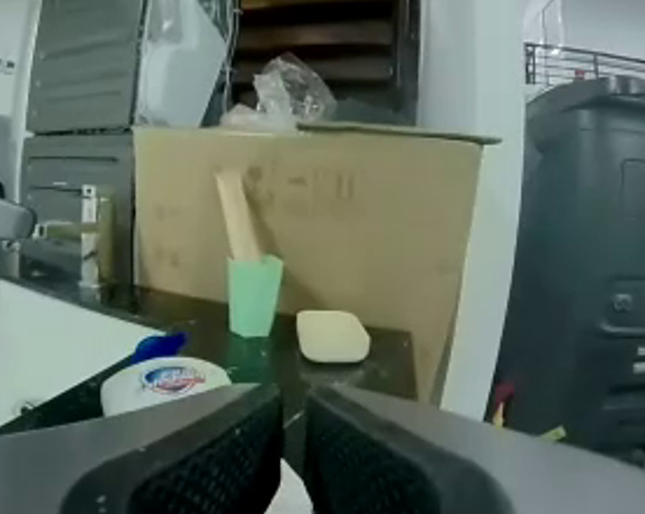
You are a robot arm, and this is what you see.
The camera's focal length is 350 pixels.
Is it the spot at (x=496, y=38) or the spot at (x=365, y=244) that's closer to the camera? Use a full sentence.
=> Weighing the spot at (x=496, y=38) against the spot at (x=365, y=244) for camera distance, the nearer is the spot at (x=365, y=244).
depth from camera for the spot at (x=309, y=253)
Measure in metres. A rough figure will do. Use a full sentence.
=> The distance between the lens and the spot at (x=309, y=253) is 0.48 metres.
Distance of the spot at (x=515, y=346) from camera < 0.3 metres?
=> Nope
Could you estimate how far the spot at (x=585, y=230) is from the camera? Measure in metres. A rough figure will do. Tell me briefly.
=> The camera depth at the spot at (x=585, y=230) is 0.69 metres.
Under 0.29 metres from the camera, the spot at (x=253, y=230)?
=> Nope
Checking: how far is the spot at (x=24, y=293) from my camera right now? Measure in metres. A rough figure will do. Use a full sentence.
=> Seen from the camera, the spot at (x=24, y=293) lies at a depth of 0.48 metres.
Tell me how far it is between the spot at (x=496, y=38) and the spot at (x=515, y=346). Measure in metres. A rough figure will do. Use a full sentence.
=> The direct distance between the spot at (x=496, y=38) and the spot at (x=515, y=346) works out to 0.71 metres.
